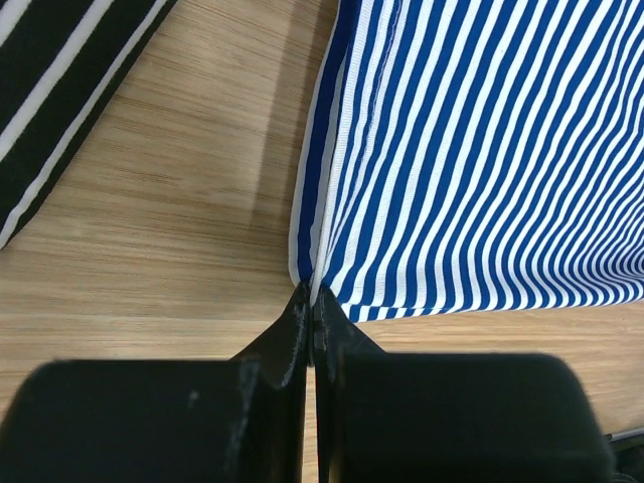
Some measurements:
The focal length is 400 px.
How far from the spot at pixel [121, 265] is the spot at pixel [39, 349] (cm)? Answer in a sentence.
I'd say 3.9cm.

Distance from camera to the spot at pixel [121, 265]: does it exceed 30cm? Reply YES or NO.
NO.

Camera distance of the spot at pixel [471, 240] (cm)? Tell me briefly.
Maybe 18.0cm.

Please tell me the depth of the spot at pixel [574, 120] as seen from the camera. (in cm) Answer in a sentence.
I'd say 16.5cm.

camera to the spot at pixel [39, 349] distance pls
(in cm) Answer in a sentence.
It's roughly 12.4cm from the lens.

